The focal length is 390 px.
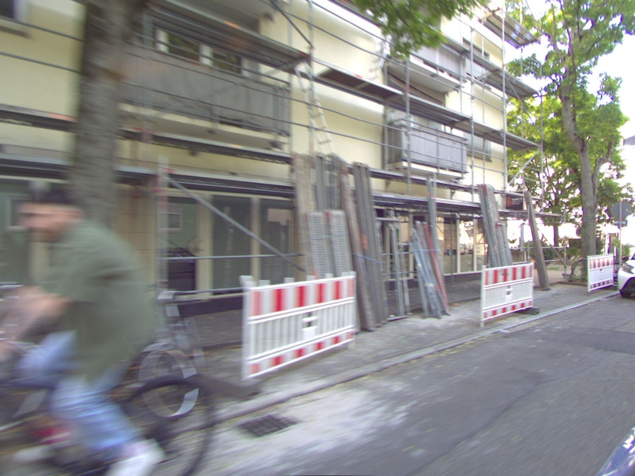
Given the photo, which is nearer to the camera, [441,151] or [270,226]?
[270,226]

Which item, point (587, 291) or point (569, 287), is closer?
point (587, 291)

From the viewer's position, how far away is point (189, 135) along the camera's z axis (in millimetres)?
7504

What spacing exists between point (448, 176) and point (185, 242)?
840 cm

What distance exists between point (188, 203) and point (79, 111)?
3.79m

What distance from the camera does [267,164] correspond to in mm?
8550

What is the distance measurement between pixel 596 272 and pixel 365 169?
7666mm

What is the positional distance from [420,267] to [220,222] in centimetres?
426

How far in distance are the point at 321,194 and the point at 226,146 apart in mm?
2091

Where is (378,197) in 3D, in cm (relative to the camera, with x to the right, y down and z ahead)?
(138, -88, 889)

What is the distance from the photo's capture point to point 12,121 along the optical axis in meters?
5.67

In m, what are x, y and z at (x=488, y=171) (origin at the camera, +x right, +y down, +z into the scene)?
(6.40, -2.40, 14.54)

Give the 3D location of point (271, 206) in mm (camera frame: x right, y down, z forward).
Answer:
(-1020, -677, 8718)

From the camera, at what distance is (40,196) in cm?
204

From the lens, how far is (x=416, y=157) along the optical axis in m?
10.6

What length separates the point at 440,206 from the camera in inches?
442

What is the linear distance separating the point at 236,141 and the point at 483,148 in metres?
10.1

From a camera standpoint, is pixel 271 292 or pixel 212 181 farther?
pixel 271 292

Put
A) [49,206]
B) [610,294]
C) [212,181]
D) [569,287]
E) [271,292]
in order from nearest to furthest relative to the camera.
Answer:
[49,206], [212,181], [271,292], [610,294], [569,287]

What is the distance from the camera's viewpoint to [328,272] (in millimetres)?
6383

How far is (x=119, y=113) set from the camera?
4109mm

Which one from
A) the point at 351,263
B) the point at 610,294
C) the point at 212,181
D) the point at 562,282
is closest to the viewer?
the point at 212,181

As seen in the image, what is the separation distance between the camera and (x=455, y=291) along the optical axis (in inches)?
424
